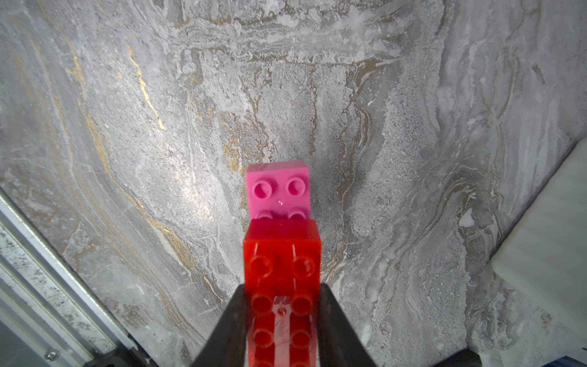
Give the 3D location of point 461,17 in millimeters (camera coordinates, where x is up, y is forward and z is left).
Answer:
(135, 184, -159)

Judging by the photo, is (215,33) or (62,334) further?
(62,334)

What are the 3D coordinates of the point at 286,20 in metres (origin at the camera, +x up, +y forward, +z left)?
(0.122, 0.169, -0.001)

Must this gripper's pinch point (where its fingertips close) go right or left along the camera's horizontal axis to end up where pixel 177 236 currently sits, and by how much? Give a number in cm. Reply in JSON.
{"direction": "left", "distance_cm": 10.8}

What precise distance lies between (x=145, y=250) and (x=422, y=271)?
0.318m

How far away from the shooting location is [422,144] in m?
0.211

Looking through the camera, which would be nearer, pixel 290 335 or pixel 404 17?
pixel 290 335

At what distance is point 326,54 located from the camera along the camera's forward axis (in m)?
0.179

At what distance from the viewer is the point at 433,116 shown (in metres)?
0.205

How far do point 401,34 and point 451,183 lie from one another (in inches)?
6.09

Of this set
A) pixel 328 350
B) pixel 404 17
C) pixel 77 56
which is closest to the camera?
pixel 328 350

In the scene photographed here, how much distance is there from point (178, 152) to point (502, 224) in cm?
37.4

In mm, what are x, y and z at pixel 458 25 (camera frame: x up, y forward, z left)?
(130, 185, -157)

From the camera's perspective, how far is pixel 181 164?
0.189 metres

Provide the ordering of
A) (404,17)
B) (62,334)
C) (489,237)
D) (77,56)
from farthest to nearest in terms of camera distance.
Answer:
(489,237) > (62,334) > (404,17) > (77,56)

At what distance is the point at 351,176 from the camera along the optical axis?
0.211 metres

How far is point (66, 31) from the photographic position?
0.153m

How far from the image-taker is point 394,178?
8.56 inches

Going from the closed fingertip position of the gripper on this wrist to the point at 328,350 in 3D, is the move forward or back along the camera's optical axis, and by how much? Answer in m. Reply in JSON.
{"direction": "back", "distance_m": 0.025}

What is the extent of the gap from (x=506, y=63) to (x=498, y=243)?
195 millimetres

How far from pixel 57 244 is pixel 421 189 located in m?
0.369

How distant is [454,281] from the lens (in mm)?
266

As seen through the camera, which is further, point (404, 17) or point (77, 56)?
point (404, 17)

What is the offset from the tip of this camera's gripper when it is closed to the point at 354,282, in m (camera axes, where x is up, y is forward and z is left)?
(-0.065, 0.152, -0.084)

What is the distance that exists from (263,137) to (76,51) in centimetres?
15.5

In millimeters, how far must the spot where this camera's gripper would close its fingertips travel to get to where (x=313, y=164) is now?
129

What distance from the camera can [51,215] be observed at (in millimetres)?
186
